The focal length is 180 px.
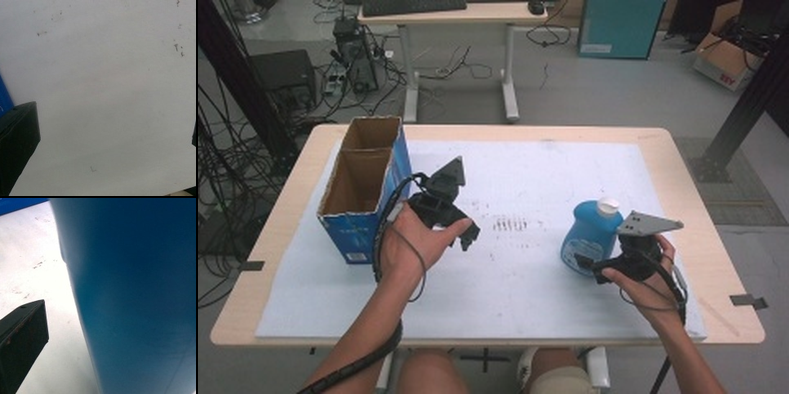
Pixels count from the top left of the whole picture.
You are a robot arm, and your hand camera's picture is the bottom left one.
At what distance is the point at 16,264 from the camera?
0.253m

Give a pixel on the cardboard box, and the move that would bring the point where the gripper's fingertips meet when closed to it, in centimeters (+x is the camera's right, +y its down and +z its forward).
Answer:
[2,205], offset (-19.7, -17.9, 23.9)

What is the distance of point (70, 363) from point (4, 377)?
96 mm

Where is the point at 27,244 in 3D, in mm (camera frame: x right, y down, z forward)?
(-109, -79, 285)

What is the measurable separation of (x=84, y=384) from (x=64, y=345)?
4.1cm

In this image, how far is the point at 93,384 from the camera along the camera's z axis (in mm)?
142

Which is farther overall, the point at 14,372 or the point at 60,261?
the point at 60,261

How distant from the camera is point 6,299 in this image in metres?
0.210

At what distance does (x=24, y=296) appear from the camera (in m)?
0.212

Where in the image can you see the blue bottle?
(170, 280)

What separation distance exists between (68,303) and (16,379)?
131 millimetres

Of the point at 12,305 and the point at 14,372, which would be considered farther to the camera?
the point at 12,305

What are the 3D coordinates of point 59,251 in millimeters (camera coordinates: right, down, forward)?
(-57, -66, 269)

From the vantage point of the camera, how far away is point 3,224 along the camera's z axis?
33.4cm

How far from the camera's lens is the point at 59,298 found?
0.206 m

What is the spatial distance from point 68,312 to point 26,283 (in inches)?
2.92

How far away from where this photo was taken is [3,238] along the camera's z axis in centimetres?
30.1

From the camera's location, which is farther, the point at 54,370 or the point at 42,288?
the point at 42,288

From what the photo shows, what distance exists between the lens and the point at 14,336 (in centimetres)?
6.9
